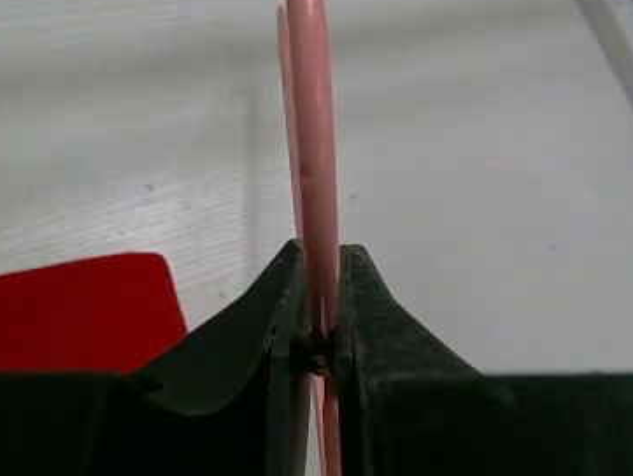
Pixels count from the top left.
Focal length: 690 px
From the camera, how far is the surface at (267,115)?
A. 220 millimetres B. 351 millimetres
B. 351 millimetres
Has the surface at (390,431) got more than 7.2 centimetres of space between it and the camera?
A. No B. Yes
A. No
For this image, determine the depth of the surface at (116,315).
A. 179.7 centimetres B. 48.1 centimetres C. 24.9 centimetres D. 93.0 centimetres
C. 24.9 centimetres
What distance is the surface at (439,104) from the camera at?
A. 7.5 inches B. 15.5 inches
B. 15.5 inches
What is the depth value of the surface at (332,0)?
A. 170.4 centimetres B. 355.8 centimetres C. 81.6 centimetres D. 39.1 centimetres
D. 39.1 centimetres
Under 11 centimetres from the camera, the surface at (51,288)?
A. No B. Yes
A. No
